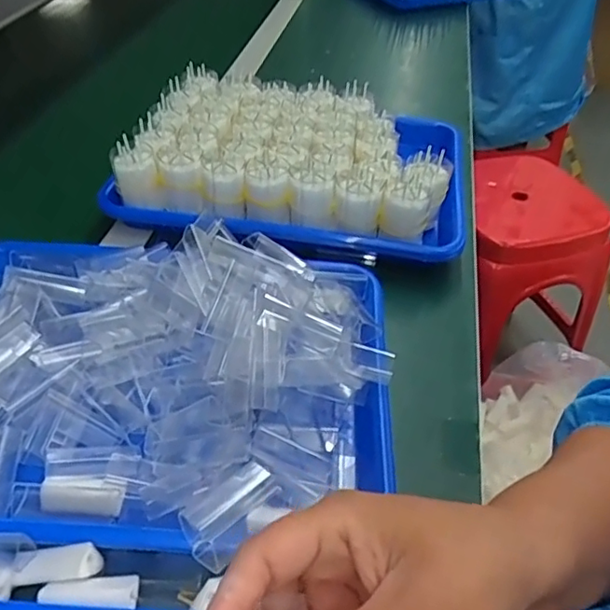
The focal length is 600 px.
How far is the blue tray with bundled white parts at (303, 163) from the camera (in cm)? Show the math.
Endpoints: (111, 149), (462, 195)
True size ~ 35.2 cm
Size in pixels = sqrt((462 - 111)**2 + (195 - 149)**2) = 354 px
Depth = focal length * true size / size in pixels = 600 * 35.2 / 354 = 59.7 cm
